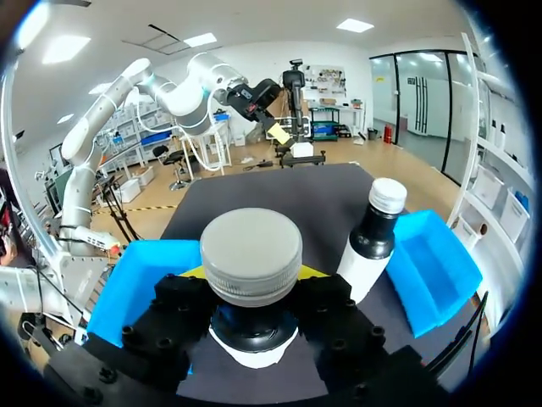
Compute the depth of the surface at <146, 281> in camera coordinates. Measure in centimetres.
28.1 cm
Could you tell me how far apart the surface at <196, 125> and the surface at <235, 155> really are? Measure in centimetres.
298.1 cm
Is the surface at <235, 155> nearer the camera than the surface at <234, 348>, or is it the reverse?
the surface at <234, 348>
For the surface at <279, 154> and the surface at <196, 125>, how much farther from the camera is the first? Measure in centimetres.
248.9 cm
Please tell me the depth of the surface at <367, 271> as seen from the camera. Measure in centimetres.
17.5 cm
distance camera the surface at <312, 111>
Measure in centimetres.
365.0 cm
